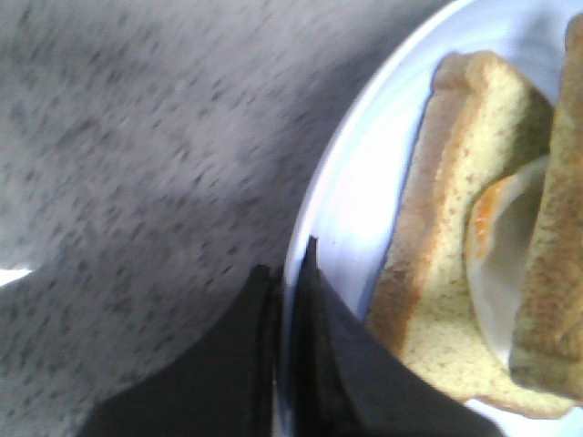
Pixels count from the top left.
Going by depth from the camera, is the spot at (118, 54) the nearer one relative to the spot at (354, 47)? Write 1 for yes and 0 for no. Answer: 1
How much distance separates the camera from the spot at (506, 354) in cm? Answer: 15.4 cm
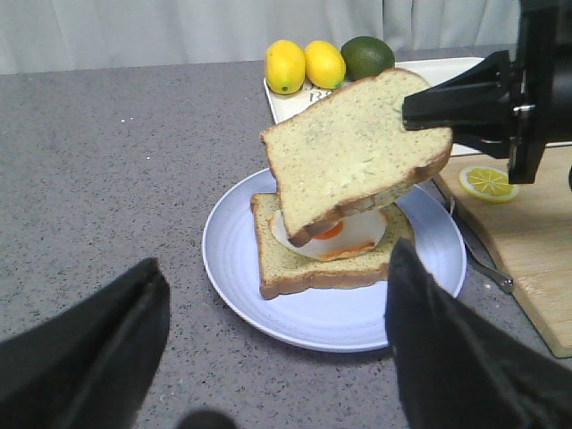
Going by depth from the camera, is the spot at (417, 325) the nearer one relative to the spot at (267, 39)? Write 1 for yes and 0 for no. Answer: 1
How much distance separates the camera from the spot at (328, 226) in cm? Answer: 31.7 cm
